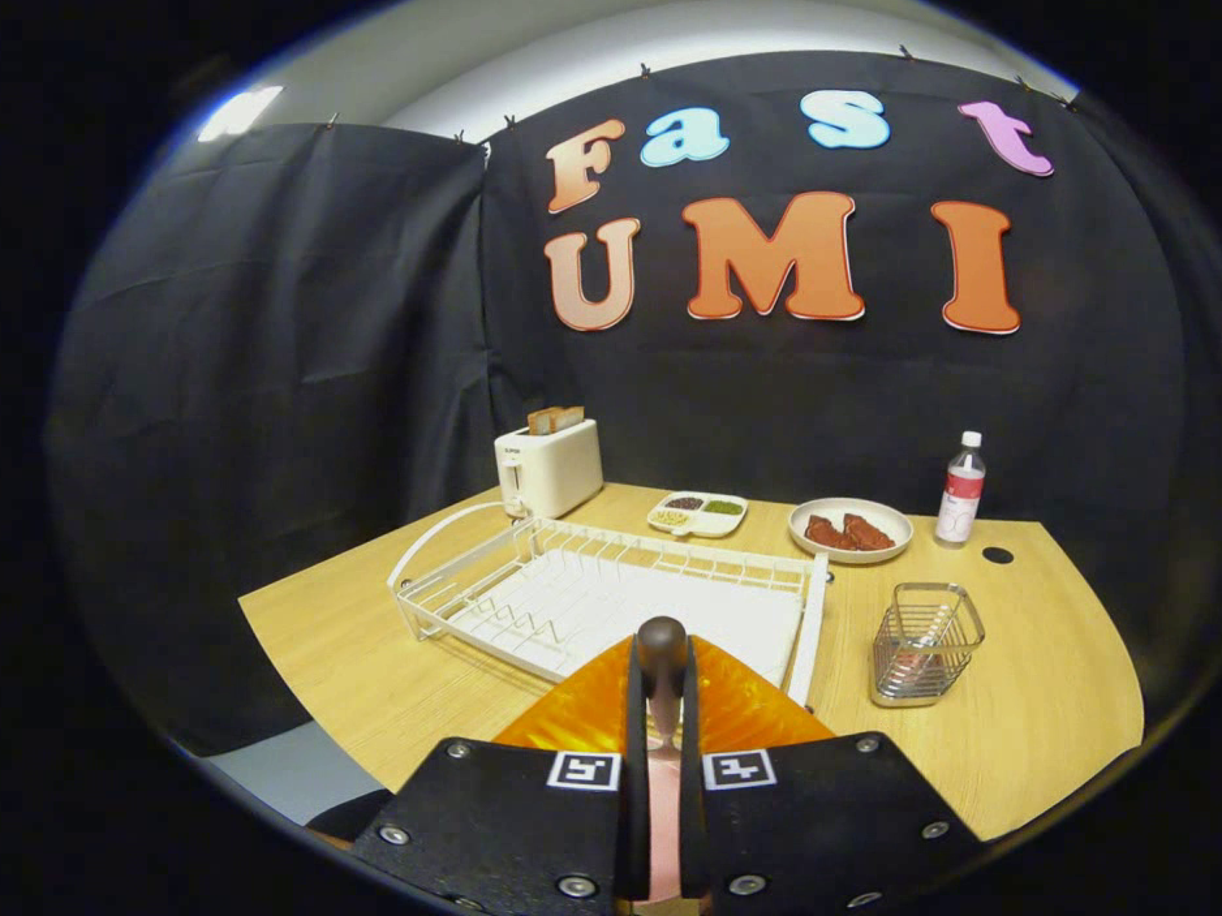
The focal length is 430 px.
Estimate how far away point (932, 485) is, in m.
0.679
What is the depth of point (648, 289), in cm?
82.1
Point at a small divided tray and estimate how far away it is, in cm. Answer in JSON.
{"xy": [691, 514], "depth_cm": 67.5}
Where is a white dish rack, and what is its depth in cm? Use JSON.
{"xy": [558, 585], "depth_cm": 47.8}
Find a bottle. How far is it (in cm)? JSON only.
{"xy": [963, 490], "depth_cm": 49.3}
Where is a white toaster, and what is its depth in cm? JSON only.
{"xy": [546, 461], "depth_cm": 64.9}
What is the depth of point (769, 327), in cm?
73.9
